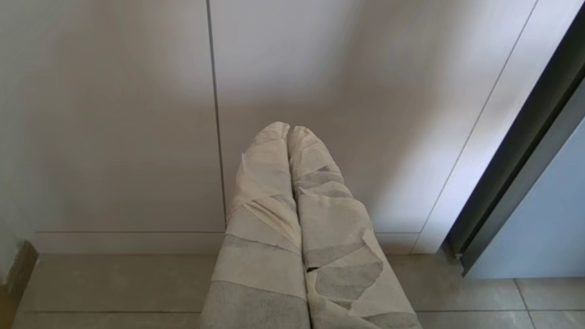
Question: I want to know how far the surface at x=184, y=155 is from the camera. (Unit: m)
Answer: 0.869 meters

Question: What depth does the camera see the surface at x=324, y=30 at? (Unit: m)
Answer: 0.692 meters

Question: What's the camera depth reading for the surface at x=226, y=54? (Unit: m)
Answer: 0.706 meters

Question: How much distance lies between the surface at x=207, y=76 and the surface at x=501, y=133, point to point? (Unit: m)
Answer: 0.557 meters

